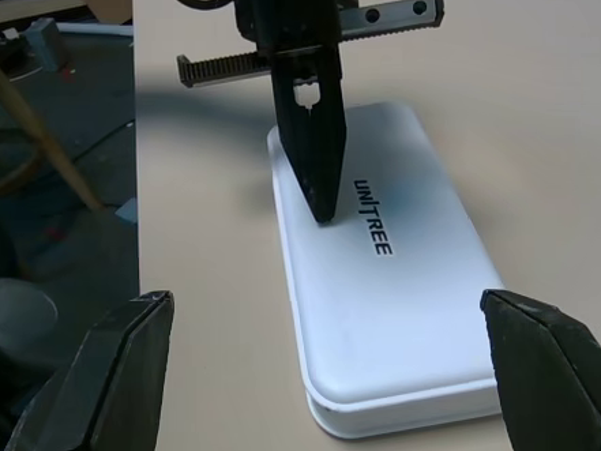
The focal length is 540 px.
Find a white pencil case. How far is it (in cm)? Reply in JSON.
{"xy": [397, 348], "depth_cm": 20.7}
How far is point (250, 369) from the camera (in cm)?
23.4
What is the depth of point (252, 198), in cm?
31.4
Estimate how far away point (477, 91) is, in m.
0.36
